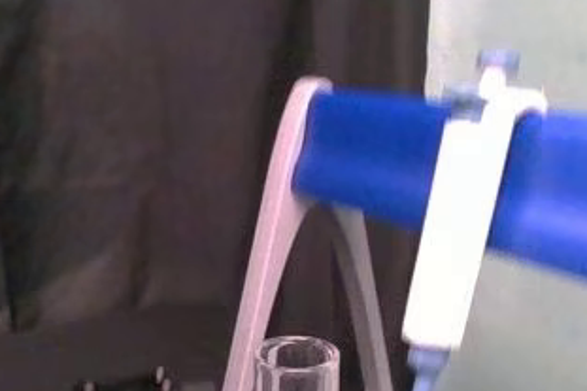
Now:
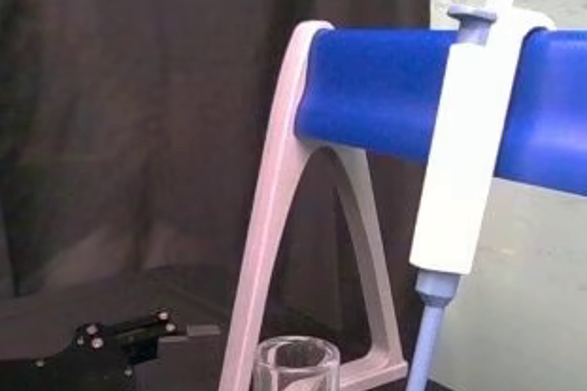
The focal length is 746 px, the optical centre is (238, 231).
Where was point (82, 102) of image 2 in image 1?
[82, 140]
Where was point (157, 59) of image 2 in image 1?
[158, 98]
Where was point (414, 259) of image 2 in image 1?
[406, 331]
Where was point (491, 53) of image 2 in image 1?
[484, 132]
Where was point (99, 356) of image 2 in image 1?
out of view
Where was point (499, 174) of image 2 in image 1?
[492, 245]
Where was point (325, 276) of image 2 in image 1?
[320, 313]
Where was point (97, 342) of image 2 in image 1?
out of view
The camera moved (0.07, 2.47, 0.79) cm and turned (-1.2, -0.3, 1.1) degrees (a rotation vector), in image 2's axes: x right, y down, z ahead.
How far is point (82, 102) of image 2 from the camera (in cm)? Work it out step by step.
Match in image 1: (82, 140)
Lens distortion: small
With the camera's turn undone = (82, 140) rotated by (1.2, 0.3, -1.1) degrees = (84, 127)
Parallax in y = 127 - 102 = 25 px
Pixels from centre = 127 - 231 = -104 px
Depth = (focal length · move down - pixels from centre · move ahead) / parallax = (746 · 2.47 - (-104) · 0.79) / 25 = (1842.62 - (-82.16)) / 25 = 1924.78 / 25 = 77.0 cm
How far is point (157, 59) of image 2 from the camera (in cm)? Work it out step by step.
Match in image 1: (158, 98)
Lens distortion: small
With the camera's turn undone = (158, 98) rotated by (1.2, 0.3, -1.1) degrees = (159, 83)
Parallax in y = 83 - 59 = 24 px
Pixels from centre = 83 - 231 = -148 px
Depth = (focal length · move down - pixels from centre · move ahead) / parallax = (746 · 2.47 - (-148) · 0.79) / 24 = (1842.62 - (-116.92)) / 24 = 1959.54 / 24 = 81.6 cm
